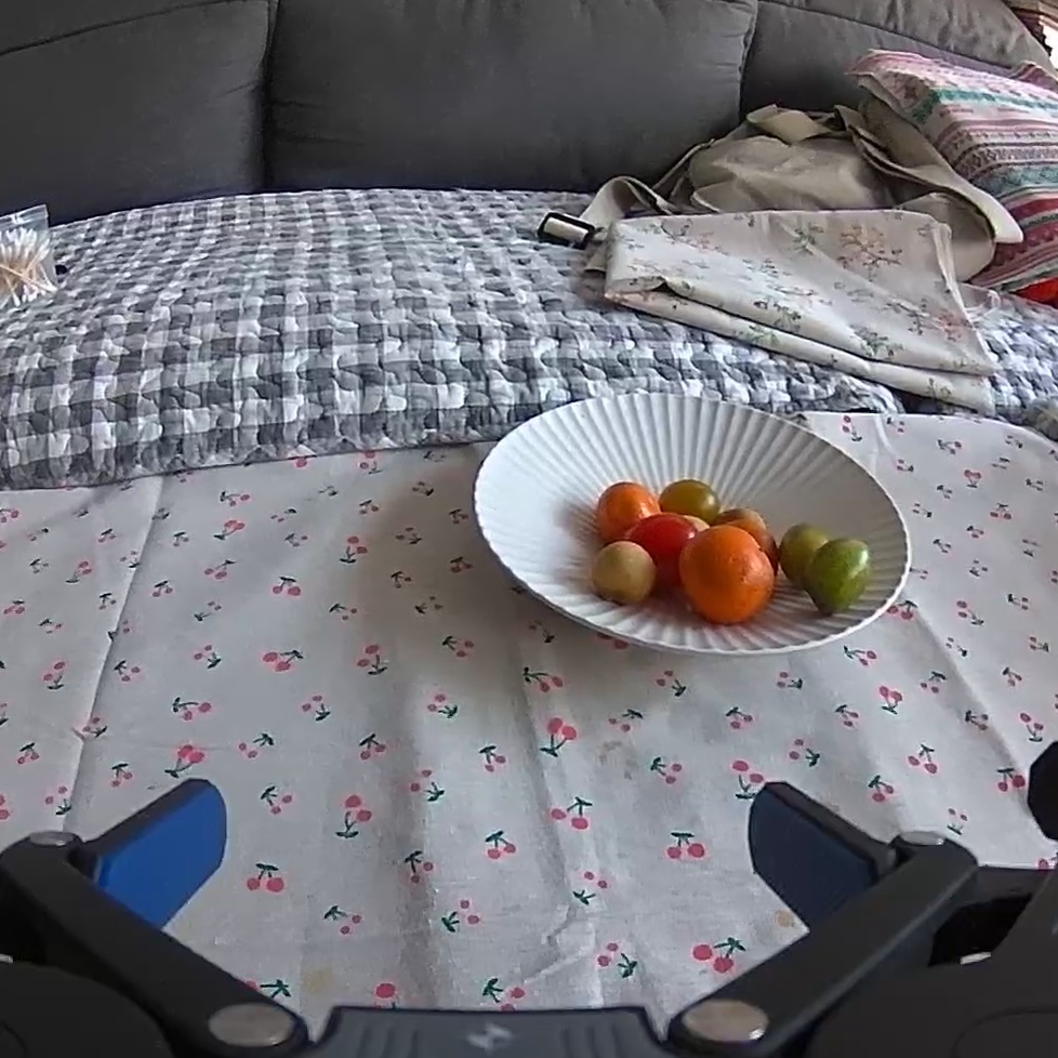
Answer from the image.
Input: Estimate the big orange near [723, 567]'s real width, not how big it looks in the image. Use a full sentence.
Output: The big orange near [723, 567] has a width of 1.5 in.
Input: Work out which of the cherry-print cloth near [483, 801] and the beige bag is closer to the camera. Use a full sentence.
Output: Of the cherry-print cloth near [483, 801] and the beige bag, the lower depth value goes to the cherry-print cloth.
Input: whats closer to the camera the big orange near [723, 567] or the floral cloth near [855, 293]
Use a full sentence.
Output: Of the big orange near [723, 567] and the floral cloth near [855, 293], the shallower in depth is the big orange.
